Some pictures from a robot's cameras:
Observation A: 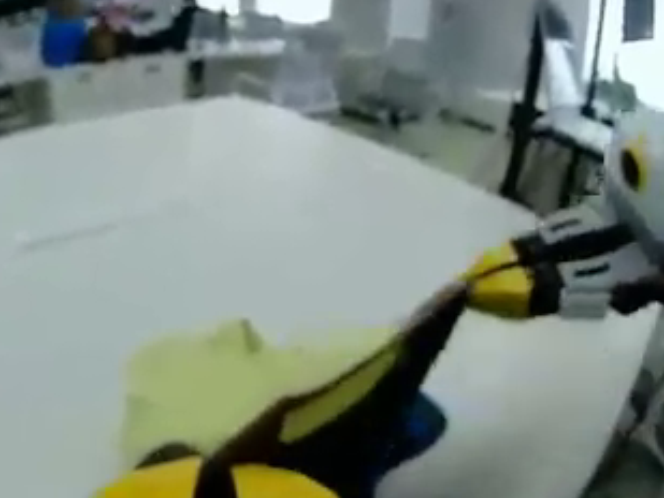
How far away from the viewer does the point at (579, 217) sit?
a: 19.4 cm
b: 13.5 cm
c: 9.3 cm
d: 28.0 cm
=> d
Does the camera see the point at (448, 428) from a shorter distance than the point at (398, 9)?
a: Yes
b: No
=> a
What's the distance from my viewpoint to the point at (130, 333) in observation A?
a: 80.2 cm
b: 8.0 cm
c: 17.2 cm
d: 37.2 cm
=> d
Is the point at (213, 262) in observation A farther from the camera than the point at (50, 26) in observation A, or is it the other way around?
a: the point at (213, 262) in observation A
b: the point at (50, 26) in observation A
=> b
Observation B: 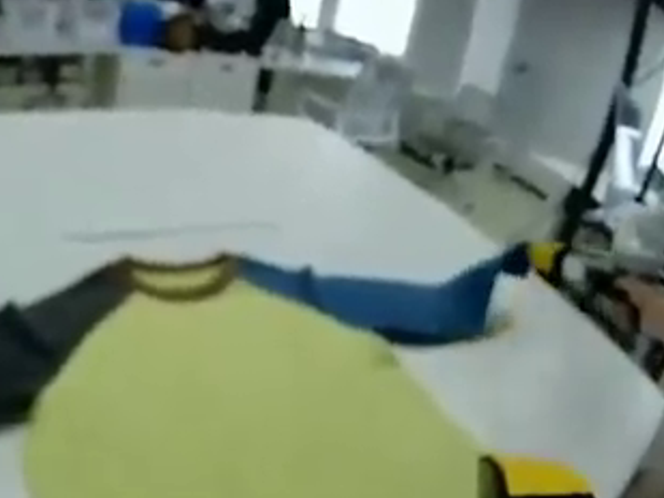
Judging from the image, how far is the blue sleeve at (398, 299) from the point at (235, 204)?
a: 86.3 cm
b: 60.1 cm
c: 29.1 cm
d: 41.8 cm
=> c
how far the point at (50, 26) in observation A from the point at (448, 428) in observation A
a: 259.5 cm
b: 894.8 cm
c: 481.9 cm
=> a
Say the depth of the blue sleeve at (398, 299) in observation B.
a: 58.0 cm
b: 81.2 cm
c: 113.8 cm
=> a
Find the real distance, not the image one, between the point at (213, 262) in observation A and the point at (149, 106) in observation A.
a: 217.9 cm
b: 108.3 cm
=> a
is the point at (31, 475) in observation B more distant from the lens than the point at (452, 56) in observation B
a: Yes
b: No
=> b
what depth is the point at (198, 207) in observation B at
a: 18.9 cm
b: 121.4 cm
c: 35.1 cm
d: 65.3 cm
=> d
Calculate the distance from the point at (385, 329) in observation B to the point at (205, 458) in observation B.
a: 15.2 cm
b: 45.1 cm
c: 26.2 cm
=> c
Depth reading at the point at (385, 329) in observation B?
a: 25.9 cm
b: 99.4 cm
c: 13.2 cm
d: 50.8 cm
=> d
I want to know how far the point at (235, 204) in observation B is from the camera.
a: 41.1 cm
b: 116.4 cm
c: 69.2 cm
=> c
